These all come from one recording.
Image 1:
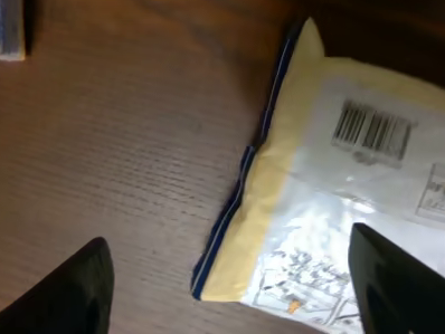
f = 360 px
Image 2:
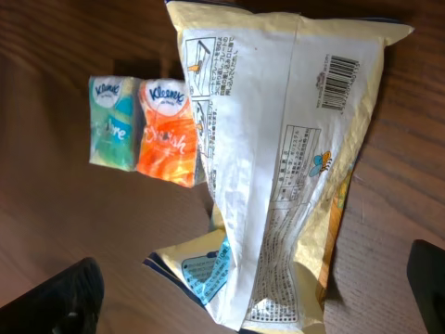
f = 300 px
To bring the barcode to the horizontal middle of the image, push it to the left.
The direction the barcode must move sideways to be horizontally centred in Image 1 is left.
